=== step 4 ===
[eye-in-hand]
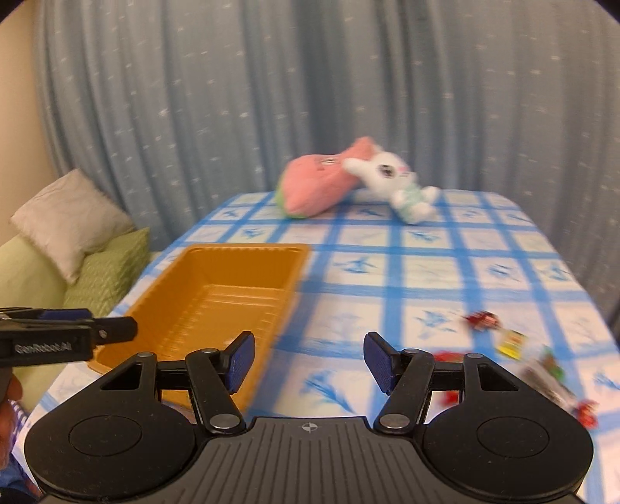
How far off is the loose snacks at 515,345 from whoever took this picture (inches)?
around 10.5 inches
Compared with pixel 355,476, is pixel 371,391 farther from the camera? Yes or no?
yes
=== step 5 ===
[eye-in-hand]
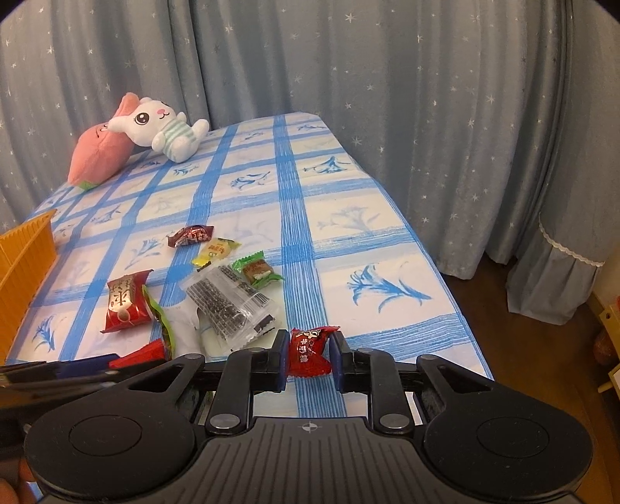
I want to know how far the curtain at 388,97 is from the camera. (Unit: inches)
around 27.1 inches
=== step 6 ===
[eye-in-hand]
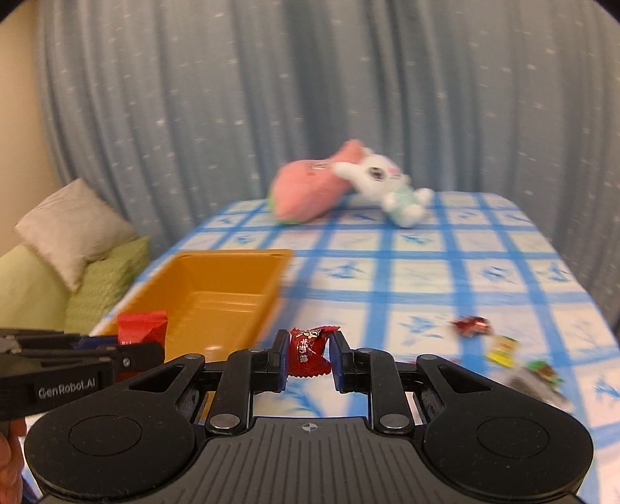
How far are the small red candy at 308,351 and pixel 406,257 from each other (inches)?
around 14.5 inches
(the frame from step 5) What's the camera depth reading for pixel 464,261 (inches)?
around 44.2 inches
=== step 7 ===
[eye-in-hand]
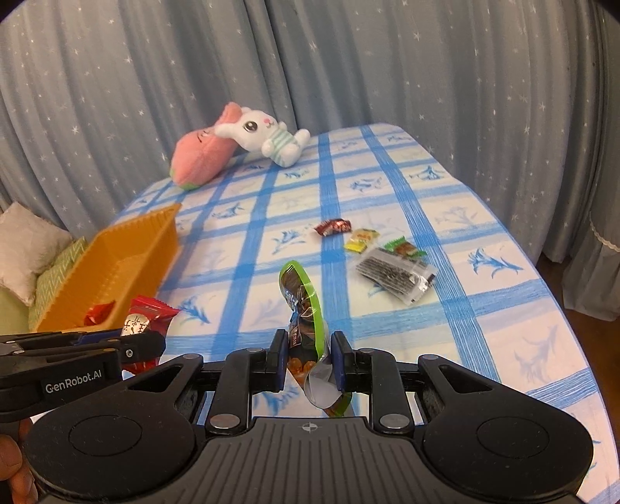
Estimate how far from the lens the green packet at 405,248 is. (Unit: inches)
around 12.2 inches
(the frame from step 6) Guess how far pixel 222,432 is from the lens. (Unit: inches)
around 2.1 inches
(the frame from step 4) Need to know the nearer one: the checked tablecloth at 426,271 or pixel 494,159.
the checked tablecloth at 426,271
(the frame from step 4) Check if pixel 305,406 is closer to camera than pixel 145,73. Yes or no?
yes
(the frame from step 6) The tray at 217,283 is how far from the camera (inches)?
around 17.8 inches
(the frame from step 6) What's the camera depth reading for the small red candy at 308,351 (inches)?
around 5.2 inches
